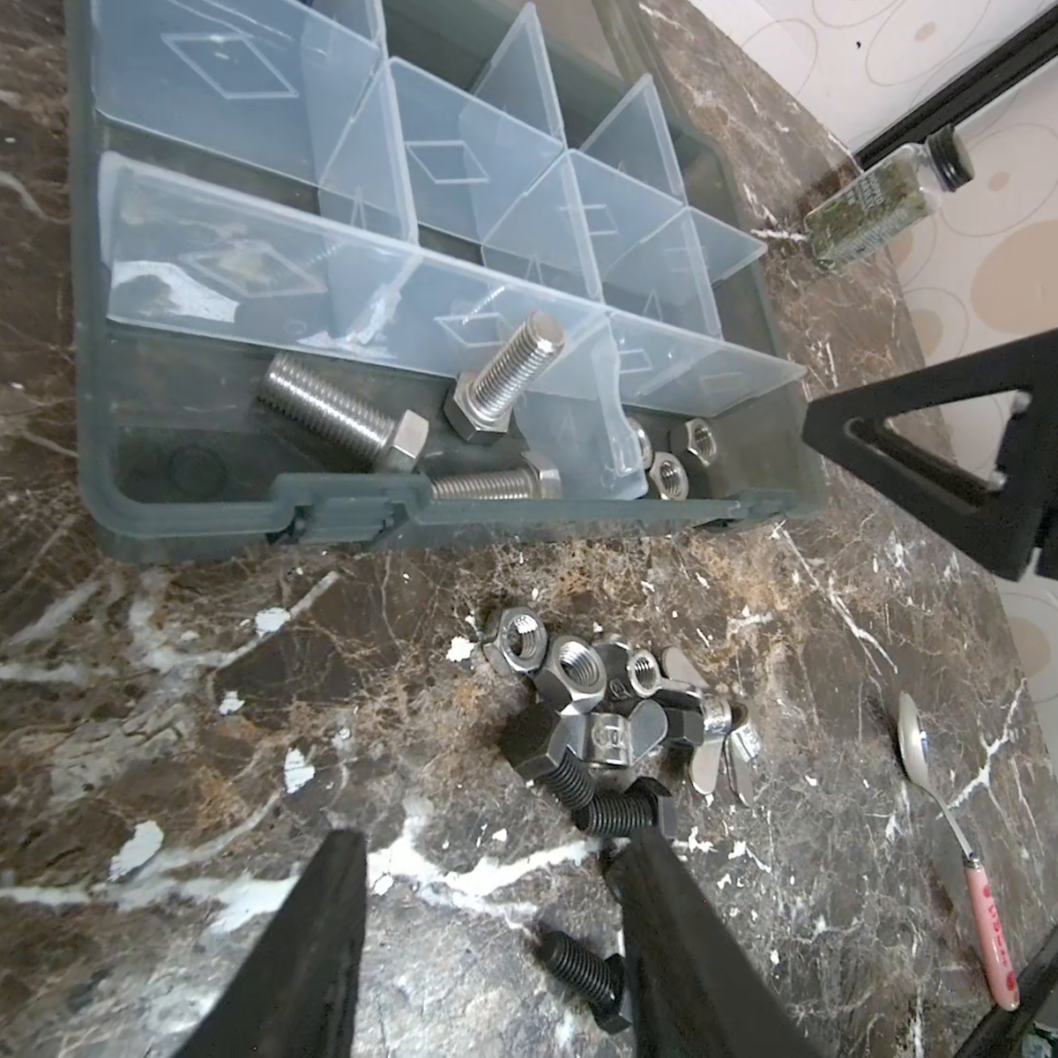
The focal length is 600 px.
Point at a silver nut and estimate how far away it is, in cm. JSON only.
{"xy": [571, 674], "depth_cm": 22.1}
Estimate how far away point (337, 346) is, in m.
0.193
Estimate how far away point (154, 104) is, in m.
0.174
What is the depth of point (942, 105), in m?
0.649
